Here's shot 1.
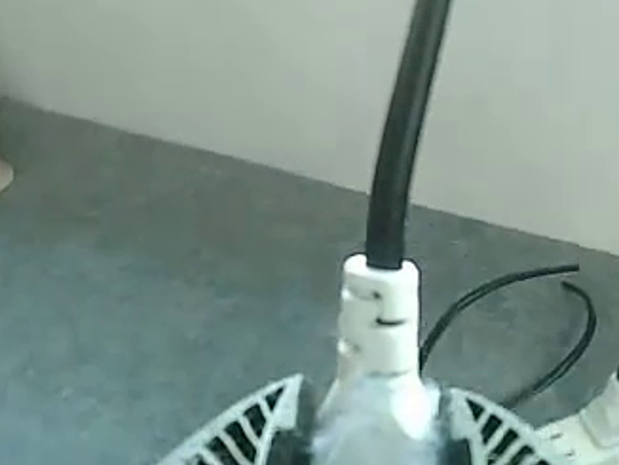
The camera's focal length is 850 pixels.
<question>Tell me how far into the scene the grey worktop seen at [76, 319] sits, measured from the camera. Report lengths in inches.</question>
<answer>21.4 in</answer>
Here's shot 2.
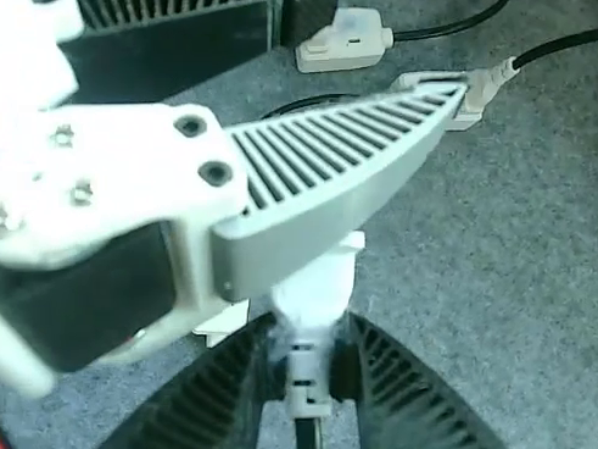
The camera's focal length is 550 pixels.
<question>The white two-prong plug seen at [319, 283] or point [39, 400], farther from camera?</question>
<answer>Point [39, 400]</answer>
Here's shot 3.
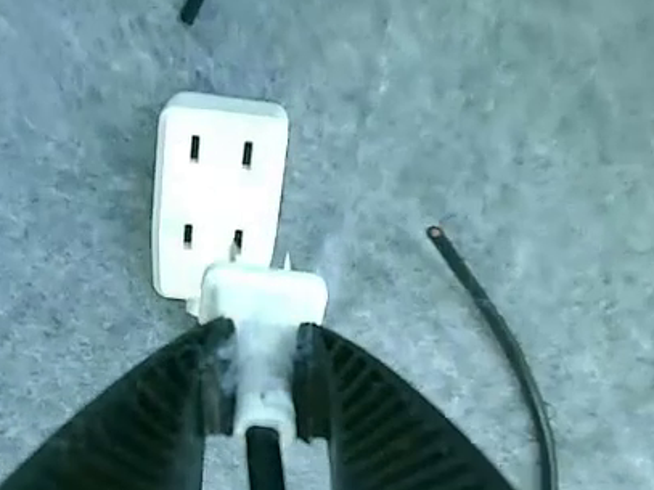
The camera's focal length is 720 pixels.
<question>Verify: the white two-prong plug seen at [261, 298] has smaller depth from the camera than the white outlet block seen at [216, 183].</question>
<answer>Yes</answer>
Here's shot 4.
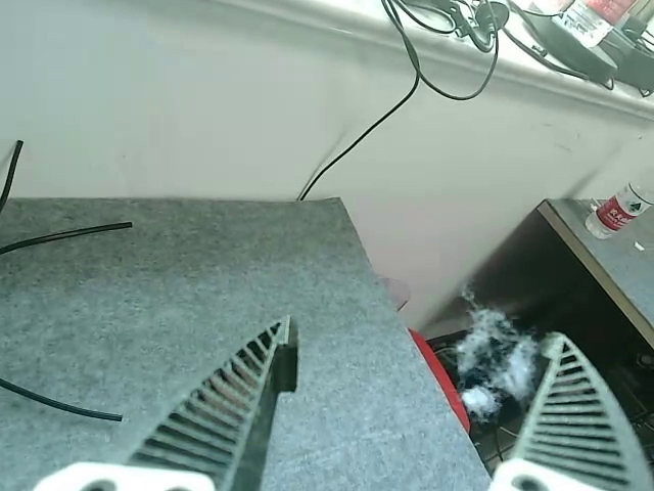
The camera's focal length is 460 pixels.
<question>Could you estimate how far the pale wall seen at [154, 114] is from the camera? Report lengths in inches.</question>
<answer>16.5 in</answer>
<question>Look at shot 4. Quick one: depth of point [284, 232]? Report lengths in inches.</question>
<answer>21.6 in</answer>
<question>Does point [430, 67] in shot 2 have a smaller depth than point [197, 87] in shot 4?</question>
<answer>Yes</answer>
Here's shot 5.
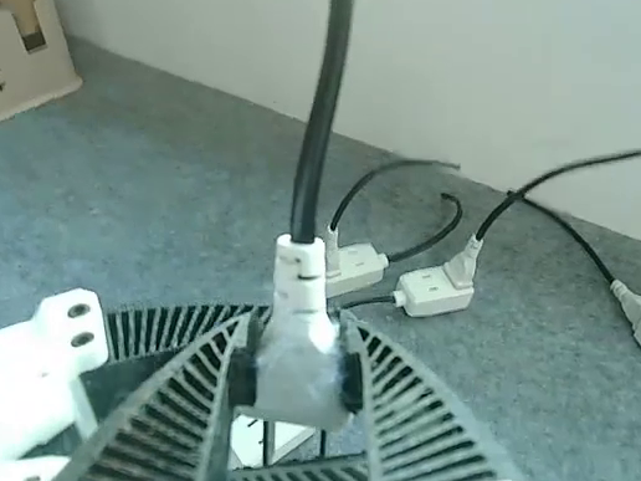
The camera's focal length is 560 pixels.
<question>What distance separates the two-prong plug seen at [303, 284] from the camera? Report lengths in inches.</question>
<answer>4.6 in</answer>
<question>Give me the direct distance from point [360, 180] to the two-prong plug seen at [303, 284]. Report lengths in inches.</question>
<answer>14.1 in</answer>
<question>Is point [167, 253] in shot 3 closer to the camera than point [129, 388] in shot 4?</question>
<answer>Yes</answer>
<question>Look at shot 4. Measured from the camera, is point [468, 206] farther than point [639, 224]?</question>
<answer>No</answer>
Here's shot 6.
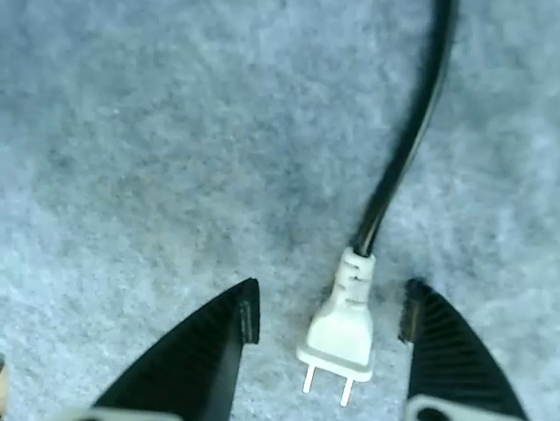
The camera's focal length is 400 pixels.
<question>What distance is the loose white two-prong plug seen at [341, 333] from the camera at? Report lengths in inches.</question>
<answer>5.3 in</answer>
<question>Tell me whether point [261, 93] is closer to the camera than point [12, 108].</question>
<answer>Yes</answer>
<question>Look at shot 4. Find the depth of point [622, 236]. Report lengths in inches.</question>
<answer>37.0 in</answer>
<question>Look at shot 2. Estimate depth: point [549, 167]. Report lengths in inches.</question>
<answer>13.0 in</answer>
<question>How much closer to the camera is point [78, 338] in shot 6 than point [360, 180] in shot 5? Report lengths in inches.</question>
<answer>11.0 in</answer>
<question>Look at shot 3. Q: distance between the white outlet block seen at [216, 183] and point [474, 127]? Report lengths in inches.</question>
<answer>2.7 in</answer>
